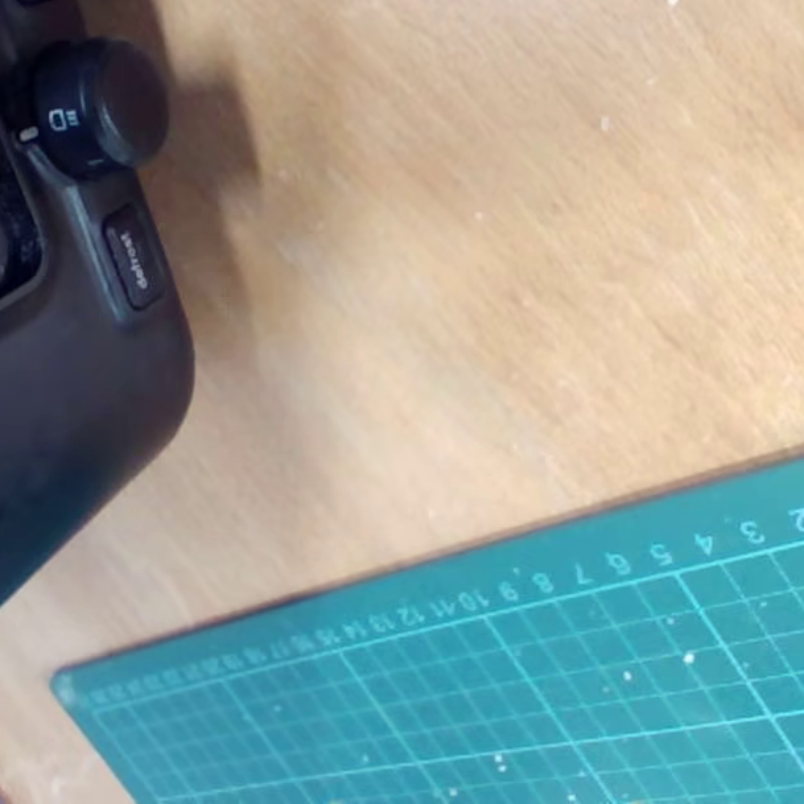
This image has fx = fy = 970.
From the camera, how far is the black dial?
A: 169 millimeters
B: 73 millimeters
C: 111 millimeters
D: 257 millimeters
D: 257 millimeters
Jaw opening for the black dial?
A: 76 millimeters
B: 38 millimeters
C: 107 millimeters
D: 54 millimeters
B: 38 millimeters
